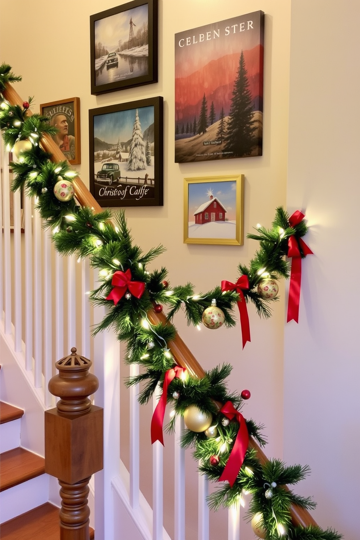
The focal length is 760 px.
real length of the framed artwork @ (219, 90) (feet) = 2
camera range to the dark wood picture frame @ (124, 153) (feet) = 11
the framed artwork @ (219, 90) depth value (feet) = 10
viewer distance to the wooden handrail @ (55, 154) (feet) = 8
